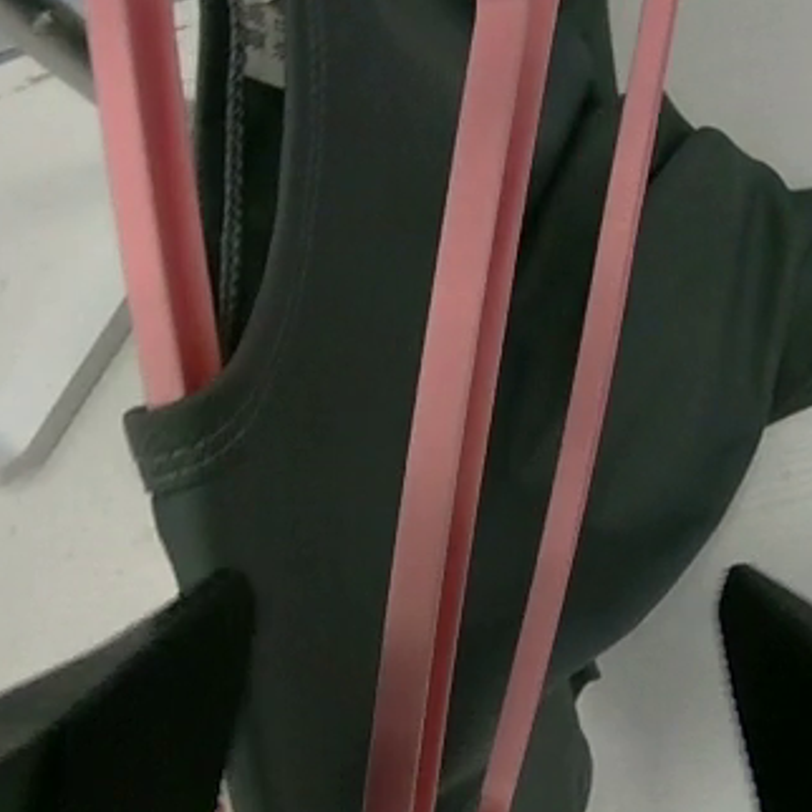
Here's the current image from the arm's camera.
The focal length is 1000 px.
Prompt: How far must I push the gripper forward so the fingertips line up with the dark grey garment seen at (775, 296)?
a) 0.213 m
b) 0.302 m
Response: a

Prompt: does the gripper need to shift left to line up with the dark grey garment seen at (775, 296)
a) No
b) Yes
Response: a

